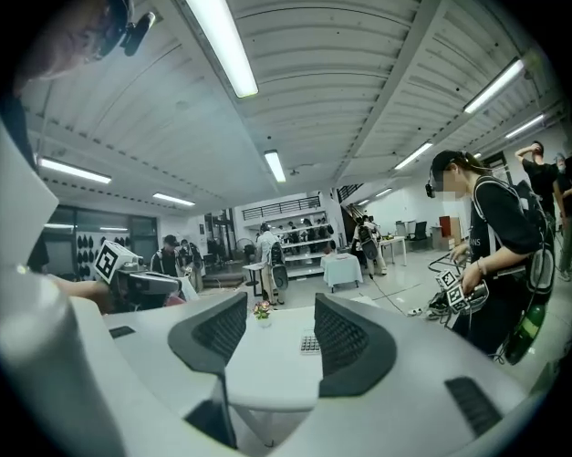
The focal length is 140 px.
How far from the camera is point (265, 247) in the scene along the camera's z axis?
2568mm

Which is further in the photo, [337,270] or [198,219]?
[198,219]

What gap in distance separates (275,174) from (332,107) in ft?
5.20

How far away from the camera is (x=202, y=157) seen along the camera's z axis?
2.15 m

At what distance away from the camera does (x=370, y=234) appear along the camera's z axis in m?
2.94

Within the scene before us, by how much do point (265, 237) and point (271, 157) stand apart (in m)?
1.45

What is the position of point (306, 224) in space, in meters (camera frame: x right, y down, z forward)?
(0.611, -0.107, 3.958)

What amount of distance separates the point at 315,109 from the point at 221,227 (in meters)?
4.56

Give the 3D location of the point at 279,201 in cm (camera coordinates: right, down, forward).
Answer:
(-22.8, -98.5, 485.7)

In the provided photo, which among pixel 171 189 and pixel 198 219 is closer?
pixel 171 189

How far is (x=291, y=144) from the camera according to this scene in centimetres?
235.9

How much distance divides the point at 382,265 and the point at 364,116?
3.19 m

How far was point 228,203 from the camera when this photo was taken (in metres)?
4.53

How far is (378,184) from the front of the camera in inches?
176.58

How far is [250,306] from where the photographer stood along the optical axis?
97.29 inches

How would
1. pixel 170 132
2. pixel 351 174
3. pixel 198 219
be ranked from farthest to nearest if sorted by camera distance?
pixel 198 219 → pixel 351 174 → pixel 170 132

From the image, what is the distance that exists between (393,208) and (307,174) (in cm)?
356.0

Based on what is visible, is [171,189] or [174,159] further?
[171,189]

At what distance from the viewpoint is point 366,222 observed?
3118 mm

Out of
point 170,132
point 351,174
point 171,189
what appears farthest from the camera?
point 351,174

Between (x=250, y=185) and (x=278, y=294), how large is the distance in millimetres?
3042

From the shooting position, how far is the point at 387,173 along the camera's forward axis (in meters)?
3.96

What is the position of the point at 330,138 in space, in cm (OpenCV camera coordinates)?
(85.7, -172.4, 227.6)
